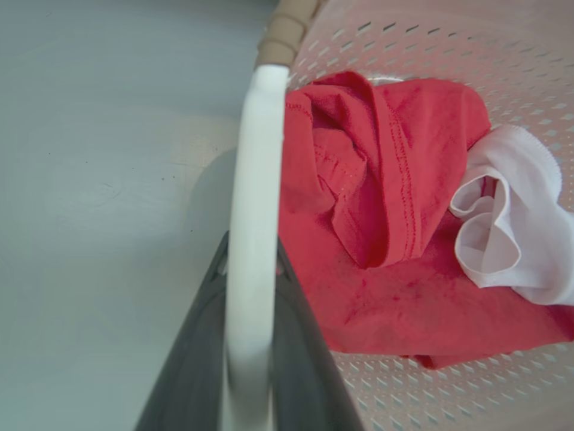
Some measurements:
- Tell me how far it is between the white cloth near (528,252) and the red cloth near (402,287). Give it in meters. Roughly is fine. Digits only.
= 0.08
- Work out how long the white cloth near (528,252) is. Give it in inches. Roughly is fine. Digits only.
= 4
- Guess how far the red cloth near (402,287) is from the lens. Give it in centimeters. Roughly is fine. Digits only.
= 19
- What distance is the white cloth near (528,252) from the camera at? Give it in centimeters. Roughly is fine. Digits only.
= 17
